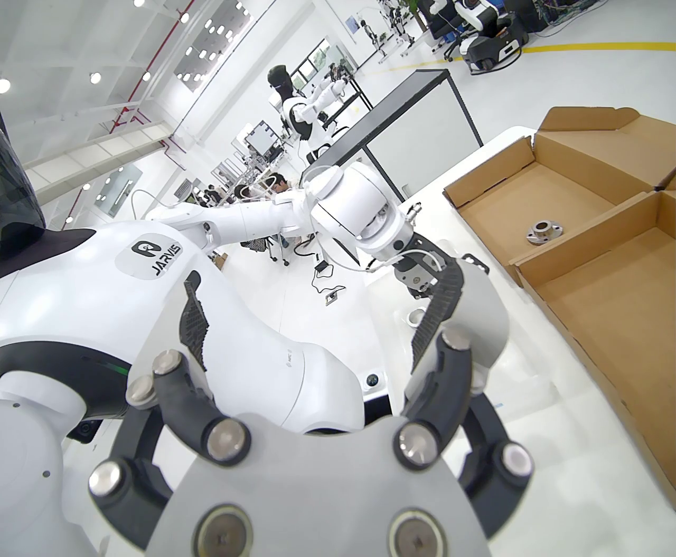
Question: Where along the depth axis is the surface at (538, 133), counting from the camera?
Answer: Depth: 525 millimetres.

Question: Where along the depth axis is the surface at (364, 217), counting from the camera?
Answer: Depth: 339 millimetres.

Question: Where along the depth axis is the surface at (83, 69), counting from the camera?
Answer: Depth: 3413 millimetres.

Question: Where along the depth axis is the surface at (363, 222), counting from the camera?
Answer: Depth: 343 millimetres.

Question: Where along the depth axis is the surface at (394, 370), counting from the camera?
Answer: Depth: 492 millimetres.

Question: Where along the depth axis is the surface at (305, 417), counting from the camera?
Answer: Depth: 449 millimetres.

